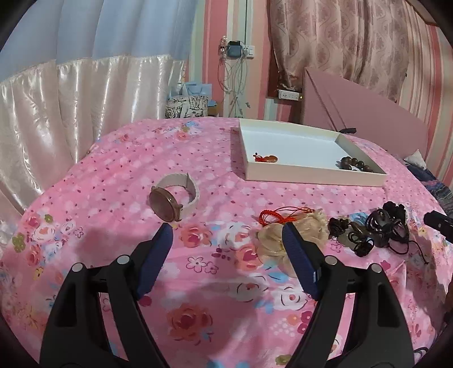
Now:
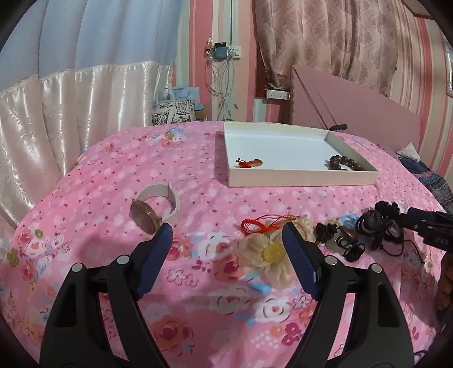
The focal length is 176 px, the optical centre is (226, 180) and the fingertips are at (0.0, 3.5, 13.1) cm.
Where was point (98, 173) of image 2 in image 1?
[113, 162]
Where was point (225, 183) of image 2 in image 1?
[242, 176]
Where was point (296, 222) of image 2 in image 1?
[312, 215]
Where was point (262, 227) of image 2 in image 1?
[280, 218]
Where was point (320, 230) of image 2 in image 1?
[333, 224]
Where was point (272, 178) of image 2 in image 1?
[287, 174]
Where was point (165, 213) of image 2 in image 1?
[183, 203]
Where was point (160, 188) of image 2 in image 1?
[179, 178]
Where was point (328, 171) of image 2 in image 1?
[340, 171]
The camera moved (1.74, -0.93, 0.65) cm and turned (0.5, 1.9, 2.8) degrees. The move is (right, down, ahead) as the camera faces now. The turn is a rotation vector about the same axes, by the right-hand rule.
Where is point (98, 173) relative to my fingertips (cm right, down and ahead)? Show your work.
Match in image 1: (113, 162)
Lens distortion: too large to triangulate
Depth by eye ~ 25.2 cm
Right of the camera ~ -22.7 cm
Down from the camera ~ -1.2 cm
Offset = (right, down, depth) - fingertips = (-22.7, -1.2, 25.2) - (0.0, 3.5, 13.1) = (-22.7, -4.7, 12.1) cm
Would the fingertips close on that exact spot? no
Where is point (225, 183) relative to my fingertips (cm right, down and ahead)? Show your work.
Match in image 1: (242, 176)
Lens distortion: small
With the camera's turn undone = (242, 176) rotated by (-0.5, -1.9, -2.8) degrees = (236, 177)
Disparity in x = 236 - 225 = 11 px
Pixels from centre = 236 - 226 = 10 px
Depth = (focal length * move right - pixels from centre * move ahead) / disparity = (176 * 1.74 - 10 * 0.65) / 11 = (306.24 - 6.5) / 11 = 299.74 / 11 = 27.2 cm
Right of the camera = (x - centre x) * depth / focal length = (225 - 226) * 27.2 / 176 = -0.2 cm
Down from the camera = (y - centre y) * depth / focal length = (183 - 180) * 27.2 / 176 = 0.5 cm
Offset = (right, down, depth) - fingertips = (-0.2, 0.5, 27.2) - (0.0, 3.5, 13.1) = (-0.2, -3.0, 14.1) cm
Would the fingertips close on that exact spot? no
